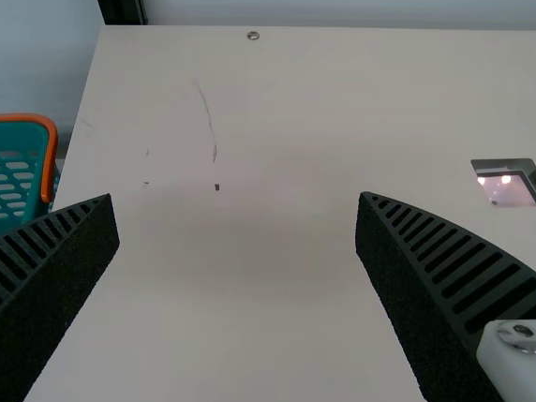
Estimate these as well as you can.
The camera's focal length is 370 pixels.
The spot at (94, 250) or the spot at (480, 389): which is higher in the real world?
spot at (480, 389)
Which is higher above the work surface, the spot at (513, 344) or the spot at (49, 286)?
spot at (513, 344)
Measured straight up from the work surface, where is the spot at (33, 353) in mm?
162
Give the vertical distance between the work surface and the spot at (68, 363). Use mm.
0
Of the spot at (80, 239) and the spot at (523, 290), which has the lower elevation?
spot at (80, 239)
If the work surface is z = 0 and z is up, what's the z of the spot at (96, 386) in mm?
0
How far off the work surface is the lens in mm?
254
